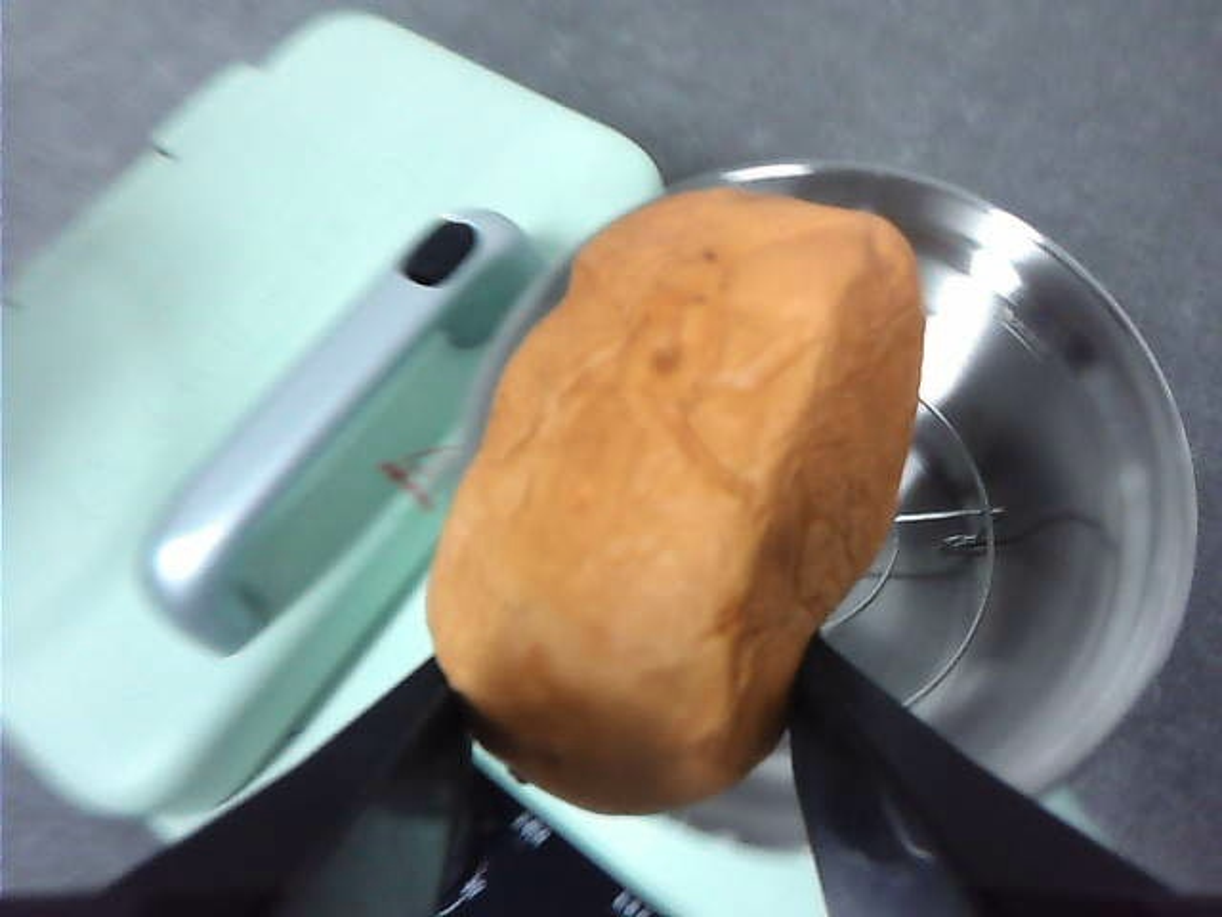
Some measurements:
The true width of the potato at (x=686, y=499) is 5.0cm.
